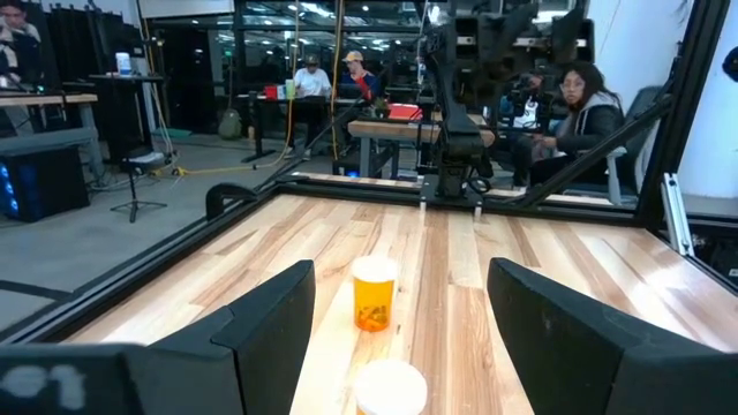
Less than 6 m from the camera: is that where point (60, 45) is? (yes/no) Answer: Yes
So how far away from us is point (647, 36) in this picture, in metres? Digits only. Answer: 3.288
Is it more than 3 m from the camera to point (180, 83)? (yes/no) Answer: Yes
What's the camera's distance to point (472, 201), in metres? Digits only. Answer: 0.750
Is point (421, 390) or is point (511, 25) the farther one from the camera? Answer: point (511, 25)
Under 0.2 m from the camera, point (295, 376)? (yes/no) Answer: Yes
